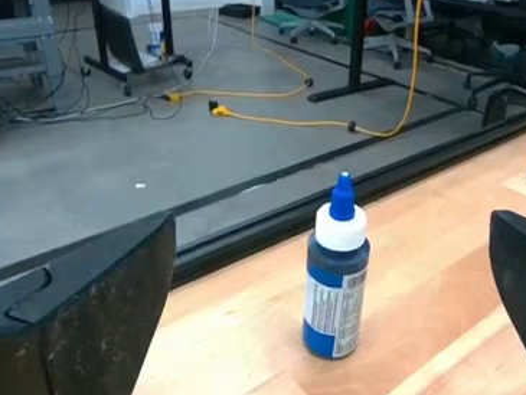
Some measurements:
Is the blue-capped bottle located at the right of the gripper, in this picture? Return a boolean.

true

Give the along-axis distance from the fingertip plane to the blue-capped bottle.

4.6 in

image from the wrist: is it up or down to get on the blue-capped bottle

down

